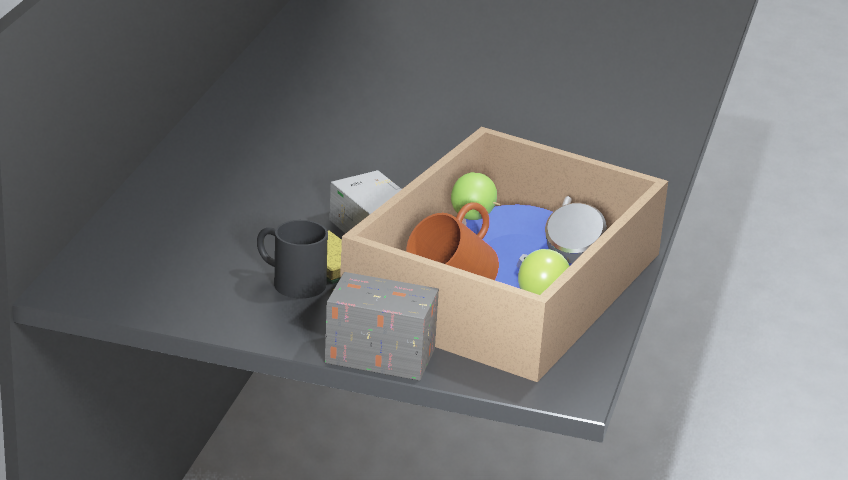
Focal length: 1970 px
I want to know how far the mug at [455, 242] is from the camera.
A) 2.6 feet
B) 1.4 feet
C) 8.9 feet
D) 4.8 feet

C)

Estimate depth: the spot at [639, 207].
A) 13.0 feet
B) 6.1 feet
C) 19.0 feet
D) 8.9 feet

D)

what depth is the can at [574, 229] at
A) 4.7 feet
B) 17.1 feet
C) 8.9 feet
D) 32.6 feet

C)

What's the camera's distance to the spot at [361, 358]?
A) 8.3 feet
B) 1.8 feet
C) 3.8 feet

A)

